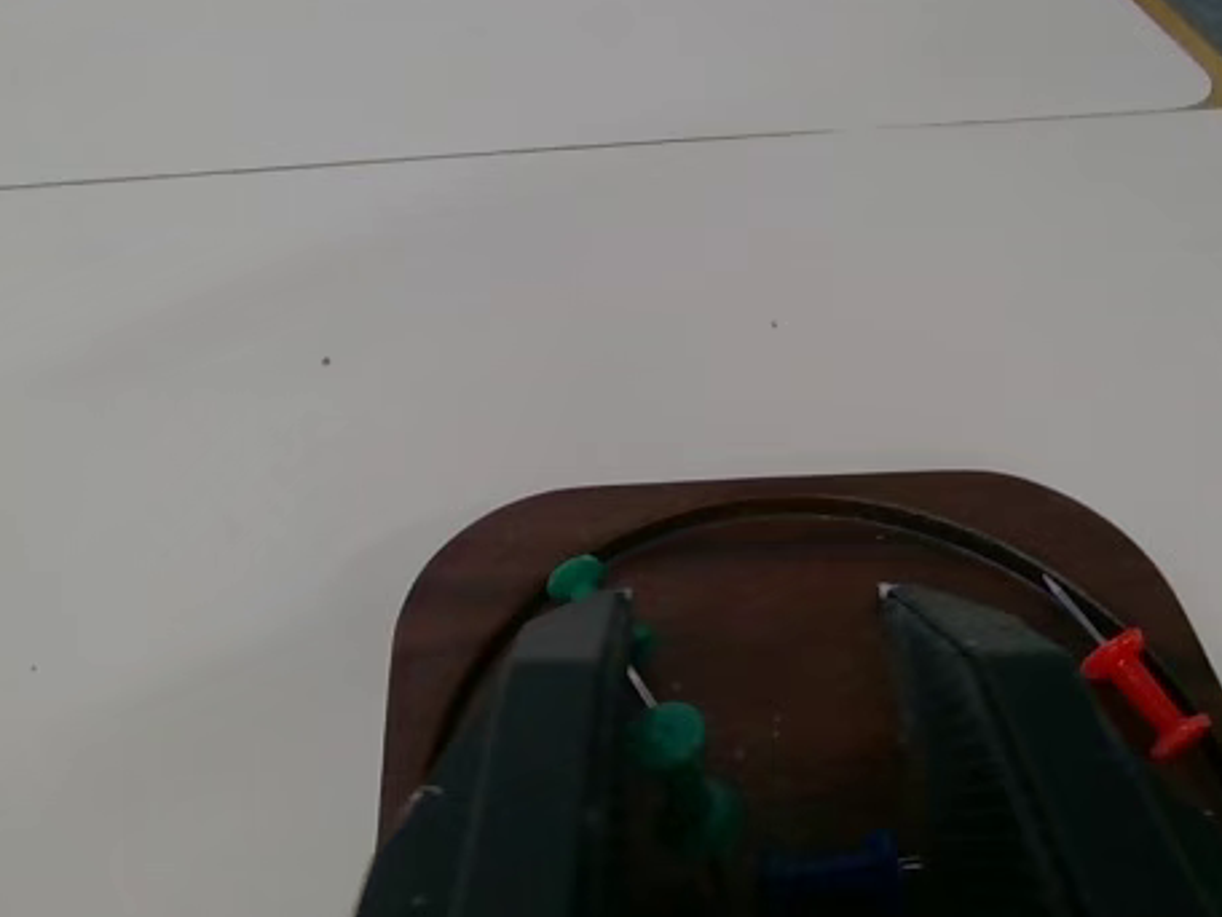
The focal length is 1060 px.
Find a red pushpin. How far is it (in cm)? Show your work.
Pixel: (1118, 660)
Endpoints: (1055, 579), (1187, 748)
Size in the image = √((1187 − 1055)² + (748 − 579)²) = 214 px
True size ≈ 2.6 cm
Distance = focal length × true size ÷ size in the image = 1060 × 2.6 ÷ 214 = 12.9 cm
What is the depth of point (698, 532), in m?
0.139
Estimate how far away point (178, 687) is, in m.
0.135
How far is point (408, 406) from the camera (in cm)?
16.7
